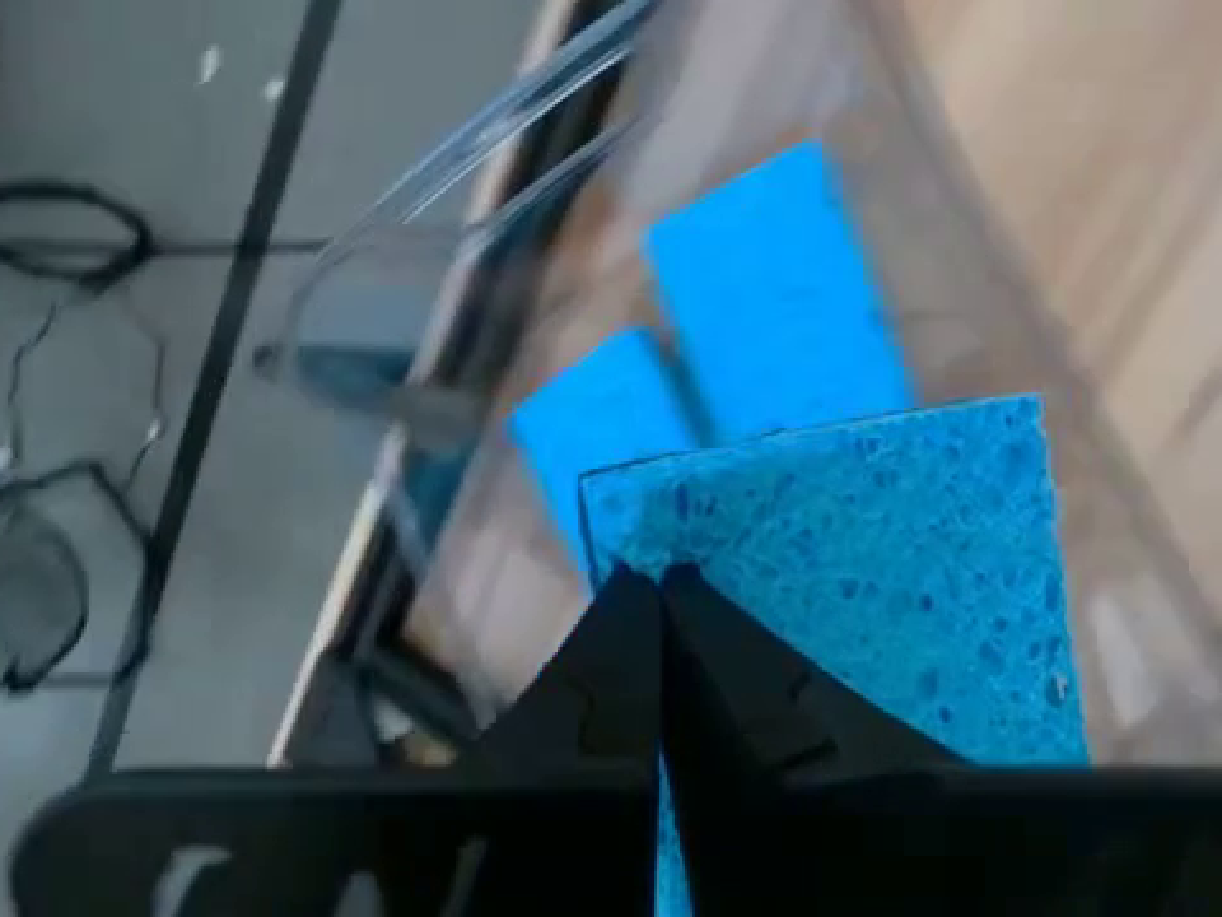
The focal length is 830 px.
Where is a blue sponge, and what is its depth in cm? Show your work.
Location: (767, 284)
Endpoints: (678, 342), (869, 270)
Span in pixels = √((869 − 678)² + (342 − 270)²) = 204 px
Real span ≈ 6.1 cm
Distance = focal length × real span / span in pixels = 830 × 6.1 / 204 = 24.8 cm
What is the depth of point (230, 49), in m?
1.469
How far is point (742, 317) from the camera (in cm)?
25.5
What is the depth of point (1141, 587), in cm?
23.1
